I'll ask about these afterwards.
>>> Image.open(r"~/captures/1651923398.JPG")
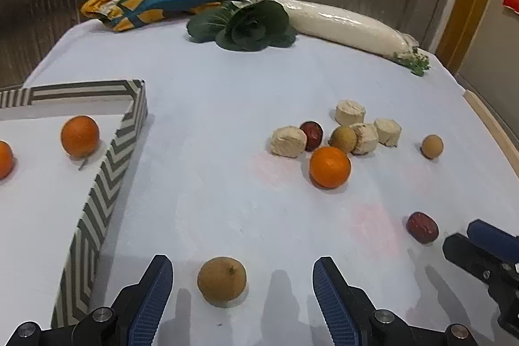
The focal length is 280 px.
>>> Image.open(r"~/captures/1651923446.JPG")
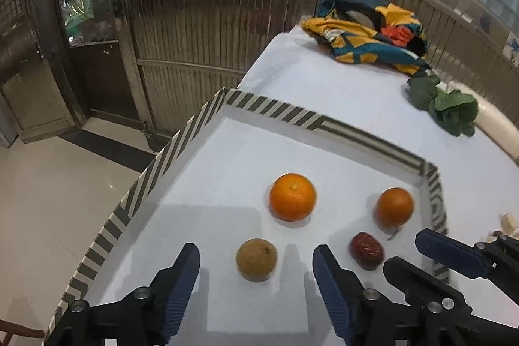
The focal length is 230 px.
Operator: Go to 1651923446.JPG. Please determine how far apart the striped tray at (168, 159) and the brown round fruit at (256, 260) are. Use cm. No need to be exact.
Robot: 10
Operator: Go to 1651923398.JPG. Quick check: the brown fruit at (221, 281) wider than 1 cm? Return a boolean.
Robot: True
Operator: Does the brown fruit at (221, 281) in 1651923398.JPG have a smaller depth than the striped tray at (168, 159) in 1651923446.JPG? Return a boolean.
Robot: True
